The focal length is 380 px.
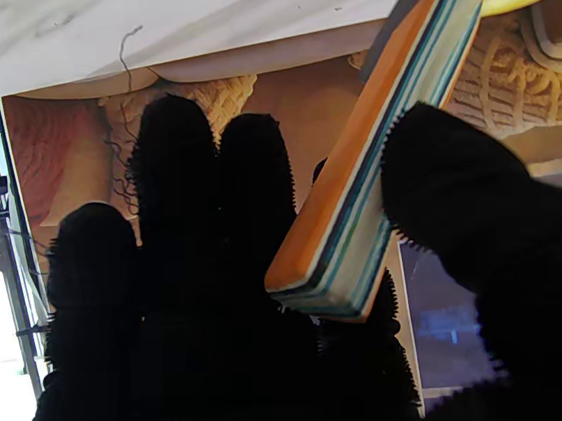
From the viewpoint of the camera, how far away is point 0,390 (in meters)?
2.899

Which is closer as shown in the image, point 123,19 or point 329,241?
point 329,241

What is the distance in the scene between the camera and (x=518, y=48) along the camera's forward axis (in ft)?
1.646

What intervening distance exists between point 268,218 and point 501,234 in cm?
5.3

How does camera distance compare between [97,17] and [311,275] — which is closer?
[311,275]

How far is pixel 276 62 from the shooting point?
20.95 inches

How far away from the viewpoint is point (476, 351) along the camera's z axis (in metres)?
0.532

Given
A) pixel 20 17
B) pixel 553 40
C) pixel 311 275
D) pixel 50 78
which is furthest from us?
pixel 553 40

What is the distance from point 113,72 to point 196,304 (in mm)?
403

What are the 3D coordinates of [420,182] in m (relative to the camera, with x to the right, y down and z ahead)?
(0.027, -0.005, 0.075)

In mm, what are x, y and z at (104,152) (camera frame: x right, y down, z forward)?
(-266, -88, 569)

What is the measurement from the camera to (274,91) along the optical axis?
0.547 metres

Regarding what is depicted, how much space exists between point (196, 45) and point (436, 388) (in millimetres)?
545

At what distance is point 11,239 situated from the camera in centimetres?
295.5

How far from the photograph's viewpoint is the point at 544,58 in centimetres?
49.6

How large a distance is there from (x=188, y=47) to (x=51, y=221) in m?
0.338

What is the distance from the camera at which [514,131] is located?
0.500m

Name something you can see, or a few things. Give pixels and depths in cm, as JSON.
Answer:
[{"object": "handle", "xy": [358, 181], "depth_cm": 8.5}]
